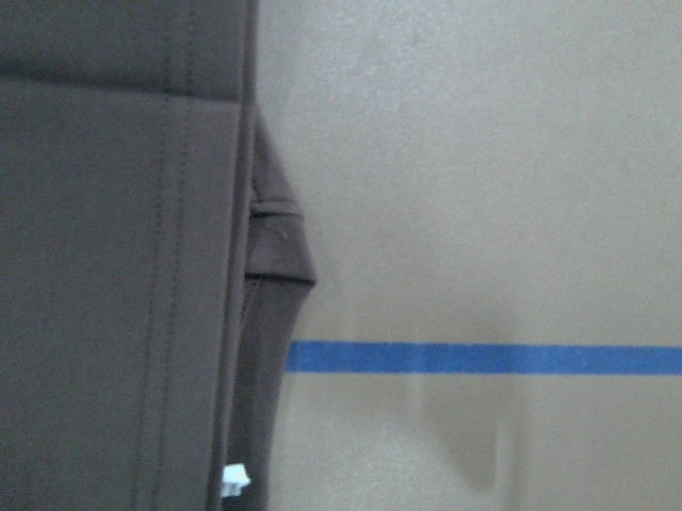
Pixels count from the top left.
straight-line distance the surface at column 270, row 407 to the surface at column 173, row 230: 2.3 inches
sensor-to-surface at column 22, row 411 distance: 5.2 inches
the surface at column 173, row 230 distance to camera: 5.5 inches
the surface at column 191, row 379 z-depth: 5.5 inches
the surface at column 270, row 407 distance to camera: 5.8 inches
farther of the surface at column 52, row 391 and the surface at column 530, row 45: the surface at column 530, row 45
